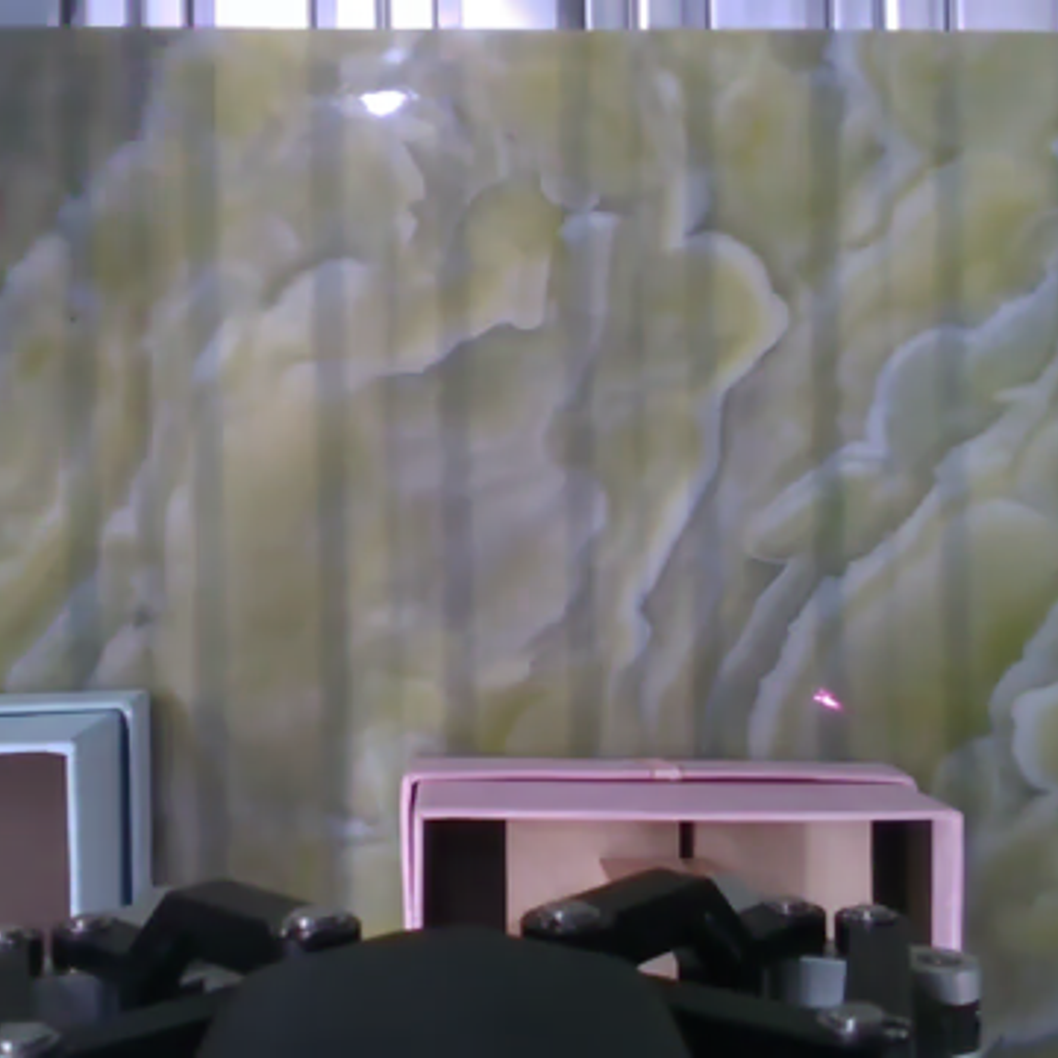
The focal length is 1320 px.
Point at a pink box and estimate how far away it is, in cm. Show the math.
Location: (521, 827)
Opposite edges: (404, 837), (962, 858)
Apparent size = √((962 − 404)² + (858 − 837)²) = 558 px
Actual size ≈ 14.8 cm
Depth = focal length × actual size / apparent size = 1320 × 14.8 / 558 = 35.0 cm
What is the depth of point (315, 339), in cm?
42.3
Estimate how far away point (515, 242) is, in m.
0.42
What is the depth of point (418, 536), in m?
0.42
